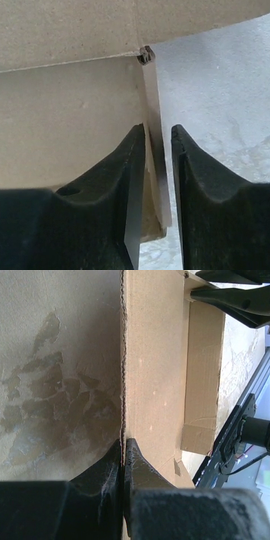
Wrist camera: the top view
Q: L/R offset to the paper box seen at 23,0 from the tips?
A: left: 4 cm
